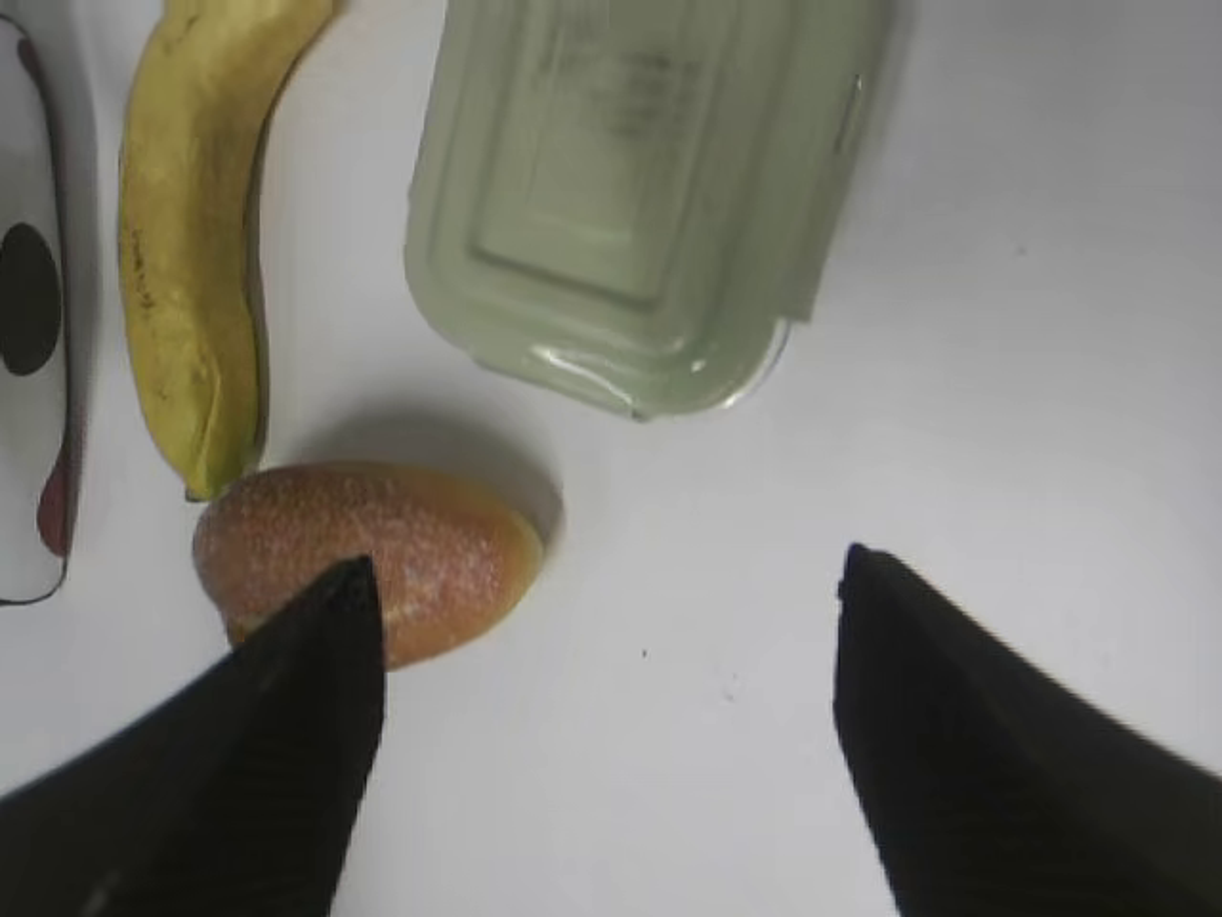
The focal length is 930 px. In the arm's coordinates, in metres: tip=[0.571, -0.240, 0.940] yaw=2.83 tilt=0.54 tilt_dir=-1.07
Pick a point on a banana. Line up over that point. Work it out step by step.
Banana: pixel (218, 58)
Where the gripper would land: (809, 485)
Gap right in the picture ≈ -0.177 m
Gap up in the picture ≈ 0.126 m
Picture right, in the arm's axes = (cos(yaw), sin(yaw)) = (cos(2.83), sin(2.83)) = (-0.952, 0.307)
Picture up, in the arm's axes = (-sin(yaw), cos(yaw)) = (-0.307, -0.952)
Move = gap right · picture right + gap up · picture up = -0.177 · (-0.952, 0.307) + 0.126 · (-0.307, -0.952) = (0.130, -0.174) m
Goal = tip + move = (0.571, -0.240) + (0.130, -0.174) = (0.701, -0.414) m
Distance to move = √(0.130² + (-0.174)²) = 0.217 m
Lined up to begin with (within 0.02 m)? 0.217 ≥ 0.02, so no
